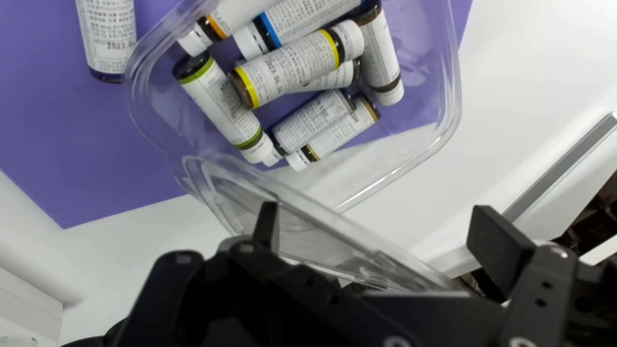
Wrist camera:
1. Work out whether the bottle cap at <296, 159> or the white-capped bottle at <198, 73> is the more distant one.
The bottle cap.
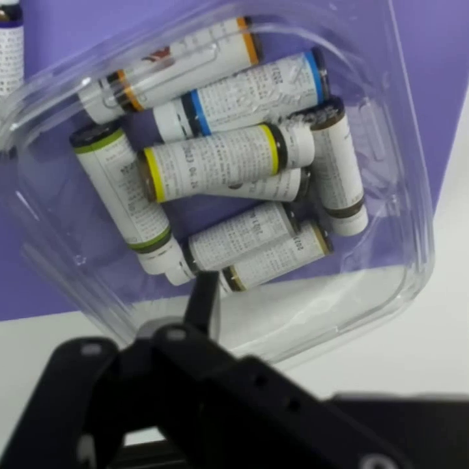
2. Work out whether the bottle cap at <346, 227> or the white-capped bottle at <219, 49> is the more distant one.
The bottle cap.
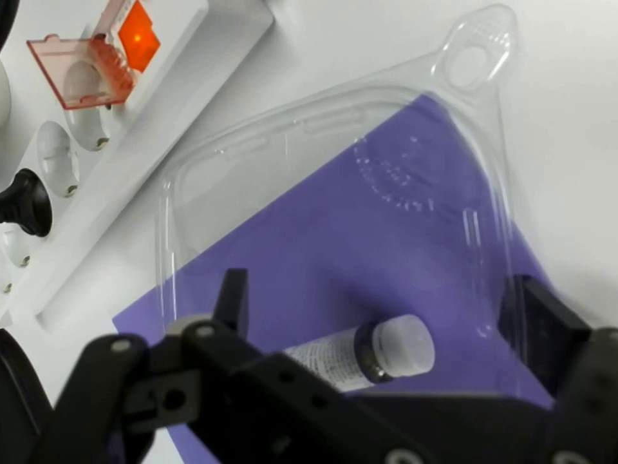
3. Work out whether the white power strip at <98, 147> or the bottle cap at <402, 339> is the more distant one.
The white power strip.
